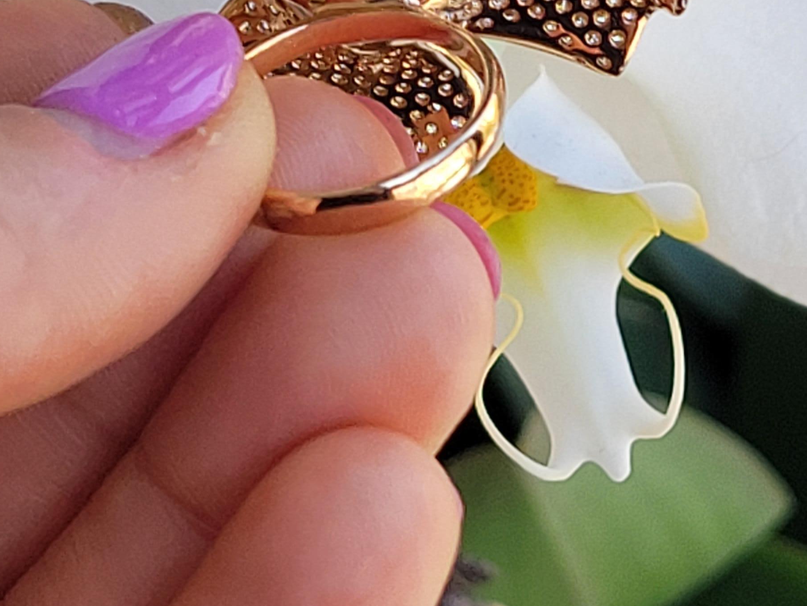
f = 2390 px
What depth does the camera see pixel (638, 138) at? In cm, please. Return JSON.
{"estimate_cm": 18.9}
Let me know the depth of pixel (298, 251). In cm, please. Return JSON.
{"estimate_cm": 17.4}
Give me the depth of pixel (583, 230). In cm, please. Return JSON.
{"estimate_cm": 18.1}
Quick one: depth of the gold ring band seen at (422, 172)? In cm, please. Return JSON.
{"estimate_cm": 15.4}
Pixel (317, 415) is how far from the camera? In cm, please. Return JSON.
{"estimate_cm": 17.3}
